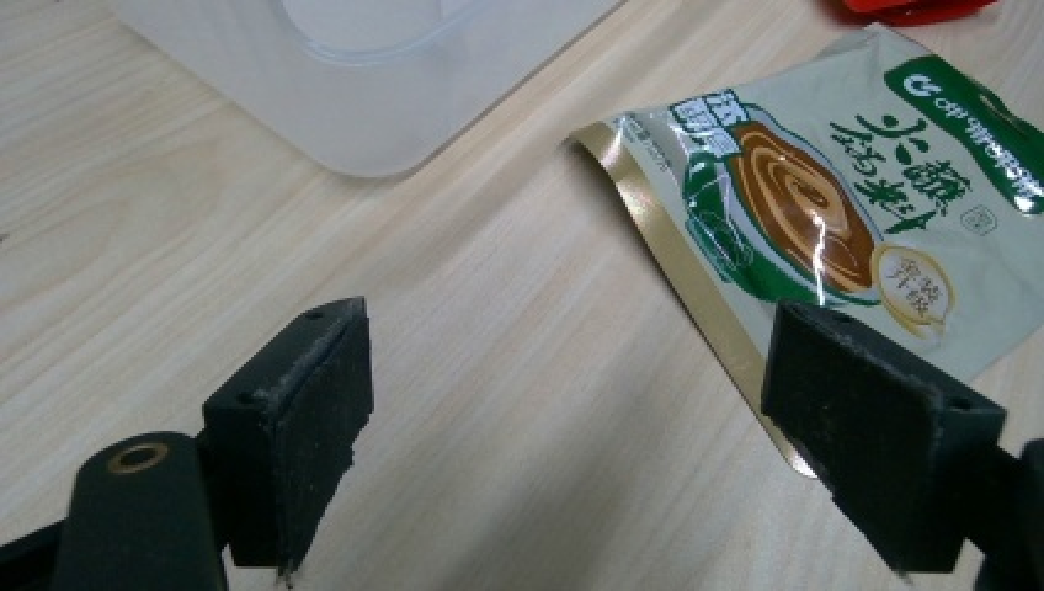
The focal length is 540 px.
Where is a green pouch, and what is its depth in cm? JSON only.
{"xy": [850, 210], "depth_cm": 15.9}
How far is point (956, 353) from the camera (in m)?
0.153
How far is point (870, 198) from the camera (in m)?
0.169
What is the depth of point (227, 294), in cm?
14.1
